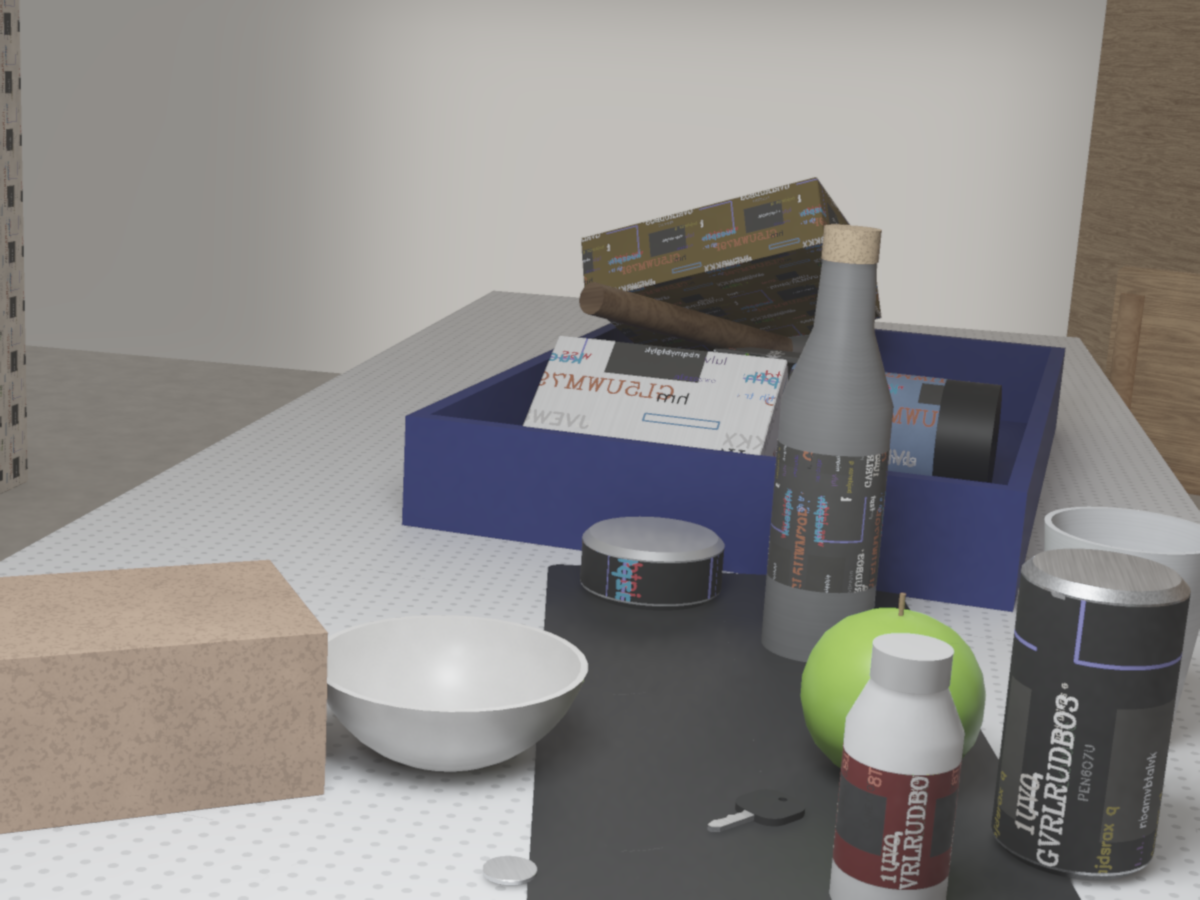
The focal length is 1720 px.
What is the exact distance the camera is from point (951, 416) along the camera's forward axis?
4.110ft

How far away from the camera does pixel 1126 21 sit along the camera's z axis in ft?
17.67

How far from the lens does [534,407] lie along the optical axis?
3.873 feet

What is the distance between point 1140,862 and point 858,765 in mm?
141

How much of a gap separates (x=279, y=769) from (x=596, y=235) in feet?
2.50

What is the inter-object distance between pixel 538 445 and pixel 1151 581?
0.50 metres

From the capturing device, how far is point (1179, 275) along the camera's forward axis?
193.2 cm

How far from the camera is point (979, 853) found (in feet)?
2.33

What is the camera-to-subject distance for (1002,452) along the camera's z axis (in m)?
1.46

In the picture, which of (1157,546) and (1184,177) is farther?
(1184,177)

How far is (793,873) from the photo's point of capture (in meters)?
0.68

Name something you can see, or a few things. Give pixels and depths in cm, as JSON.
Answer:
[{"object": "can", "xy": [651, 563], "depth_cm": 98.5}]

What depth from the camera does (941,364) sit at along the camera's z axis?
160.5cm

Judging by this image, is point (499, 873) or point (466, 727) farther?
point (466, 727)

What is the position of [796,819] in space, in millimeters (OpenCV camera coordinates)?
(83, 157, 729)

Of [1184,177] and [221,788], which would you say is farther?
[1184,177]

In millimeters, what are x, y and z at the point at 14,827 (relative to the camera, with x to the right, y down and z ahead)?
(-232, 149, 679)

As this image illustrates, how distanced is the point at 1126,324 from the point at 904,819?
143.8cm
